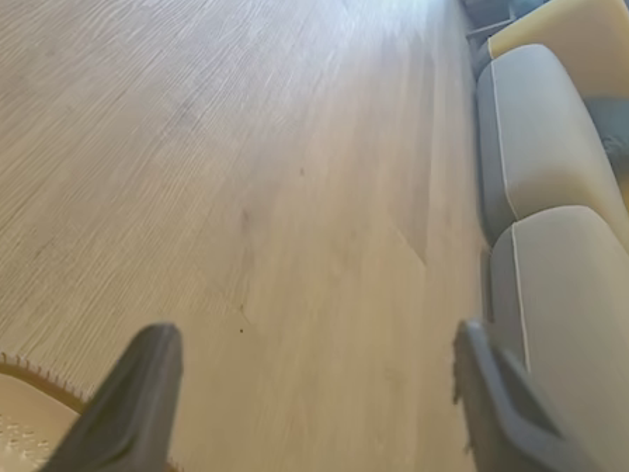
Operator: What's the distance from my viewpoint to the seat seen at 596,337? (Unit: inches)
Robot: 59 in
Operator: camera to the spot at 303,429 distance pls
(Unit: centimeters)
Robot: 92 cm
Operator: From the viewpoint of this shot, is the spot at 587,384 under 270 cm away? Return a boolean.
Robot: true
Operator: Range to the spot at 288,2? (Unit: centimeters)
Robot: 157 cm
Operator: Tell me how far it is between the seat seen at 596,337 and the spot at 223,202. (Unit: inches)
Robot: 37 in
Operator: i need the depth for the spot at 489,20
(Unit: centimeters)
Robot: 389 cm
